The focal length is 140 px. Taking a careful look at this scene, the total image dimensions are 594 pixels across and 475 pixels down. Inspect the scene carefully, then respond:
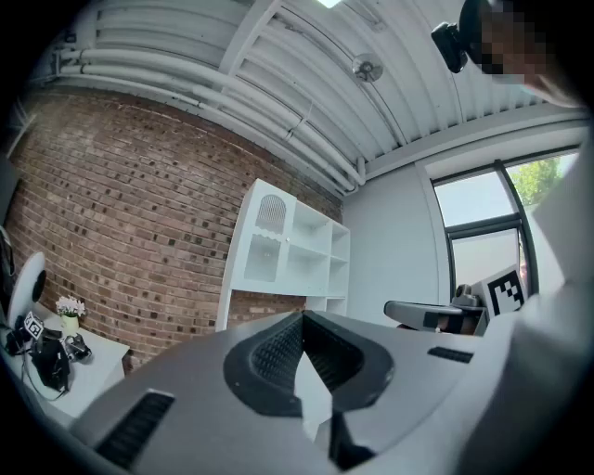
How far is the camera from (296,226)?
1221mm

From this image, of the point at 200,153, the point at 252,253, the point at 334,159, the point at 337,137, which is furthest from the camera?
the point at 337,137

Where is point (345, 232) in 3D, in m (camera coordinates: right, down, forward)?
(0.458, -0.058, 1.314)

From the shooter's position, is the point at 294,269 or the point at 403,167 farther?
the point at 403,167

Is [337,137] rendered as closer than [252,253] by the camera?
No

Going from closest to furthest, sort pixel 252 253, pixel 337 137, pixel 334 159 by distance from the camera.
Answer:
pixel 252 253, pixel 334 159, pixel 337 137

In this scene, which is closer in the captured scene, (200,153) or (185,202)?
(185,202)

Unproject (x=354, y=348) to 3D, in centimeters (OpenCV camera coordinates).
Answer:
(2.8, 5.5, 5.6)

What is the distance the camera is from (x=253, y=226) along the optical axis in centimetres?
73.2

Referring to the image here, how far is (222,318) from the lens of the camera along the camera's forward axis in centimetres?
63.0

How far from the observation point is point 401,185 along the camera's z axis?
51.01 inches

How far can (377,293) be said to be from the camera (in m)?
1.222

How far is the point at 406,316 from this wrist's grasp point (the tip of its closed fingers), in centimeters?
13.9

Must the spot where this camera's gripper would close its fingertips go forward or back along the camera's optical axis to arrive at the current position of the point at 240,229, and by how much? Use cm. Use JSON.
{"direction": "forward", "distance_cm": 61.0}

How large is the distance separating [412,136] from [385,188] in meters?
0.696

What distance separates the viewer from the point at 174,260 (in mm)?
690

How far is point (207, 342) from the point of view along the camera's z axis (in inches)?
2.25

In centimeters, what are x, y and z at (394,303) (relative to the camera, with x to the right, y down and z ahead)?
(12.9, 8.7, 15.5)

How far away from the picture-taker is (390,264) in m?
1.211

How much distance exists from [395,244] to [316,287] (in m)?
0.896

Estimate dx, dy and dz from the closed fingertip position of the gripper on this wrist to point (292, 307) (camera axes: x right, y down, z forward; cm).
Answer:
(-5.7, 55.4, 104.4)

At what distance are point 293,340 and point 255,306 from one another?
102.7 cm

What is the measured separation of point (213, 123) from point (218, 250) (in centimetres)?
113.1

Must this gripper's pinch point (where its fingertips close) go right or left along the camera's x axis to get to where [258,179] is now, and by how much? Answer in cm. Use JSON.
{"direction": "left", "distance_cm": 24.8}

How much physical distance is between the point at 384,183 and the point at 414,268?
1.025 m

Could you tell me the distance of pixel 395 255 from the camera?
1.195m

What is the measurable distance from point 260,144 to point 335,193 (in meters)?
1.122
